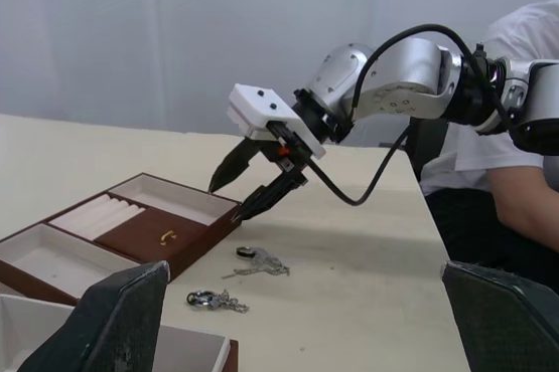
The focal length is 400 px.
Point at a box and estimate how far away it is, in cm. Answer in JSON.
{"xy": [151, 218], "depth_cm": 47.3}
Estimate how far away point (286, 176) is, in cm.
38.3
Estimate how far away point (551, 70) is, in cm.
32.3
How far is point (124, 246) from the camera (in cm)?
42.1
